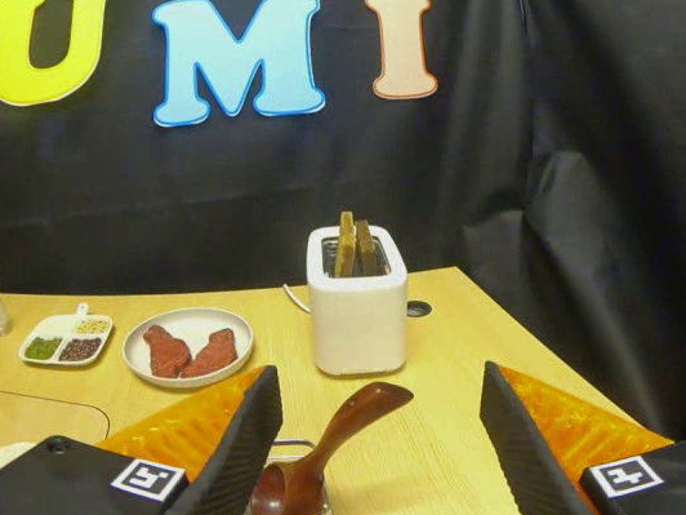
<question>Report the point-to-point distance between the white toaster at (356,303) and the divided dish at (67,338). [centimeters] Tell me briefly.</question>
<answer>Around 50.8cm.</answer>
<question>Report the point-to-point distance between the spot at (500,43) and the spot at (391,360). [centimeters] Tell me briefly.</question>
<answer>Around 87.7cm.</answer>
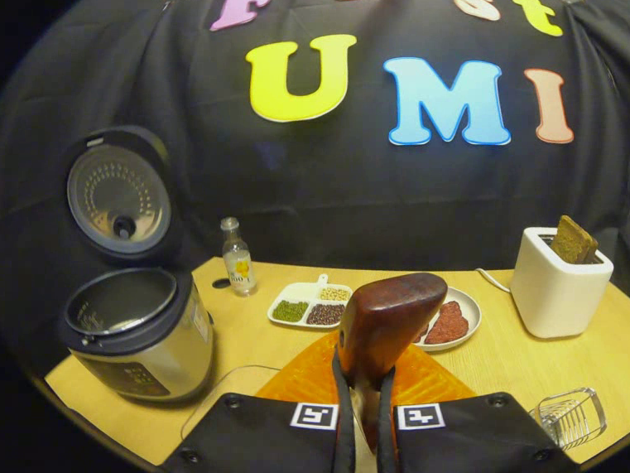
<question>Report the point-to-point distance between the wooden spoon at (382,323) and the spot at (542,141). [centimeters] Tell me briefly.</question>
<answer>Around 90.8cm.</answer>
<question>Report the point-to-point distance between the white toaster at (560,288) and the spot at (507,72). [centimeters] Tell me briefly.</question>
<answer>Around 75.8cm.</answer>
